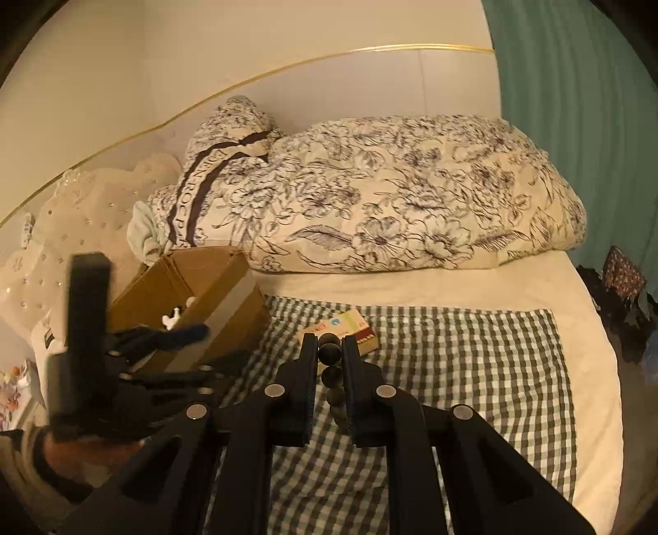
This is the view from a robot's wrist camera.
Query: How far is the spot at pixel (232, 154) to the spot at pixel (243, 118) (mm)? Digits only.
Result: 282
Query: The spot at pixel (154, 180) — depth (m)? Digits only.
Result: 1.307
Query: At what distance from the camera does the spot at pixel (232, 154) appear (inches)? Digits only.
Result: 25.3
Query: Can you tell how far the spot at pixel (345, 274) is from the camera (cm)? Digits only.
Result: 52.3
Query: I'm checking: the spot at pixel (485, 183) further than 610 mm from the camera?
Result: No
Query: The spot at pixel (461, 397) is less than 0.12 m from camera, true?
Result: No
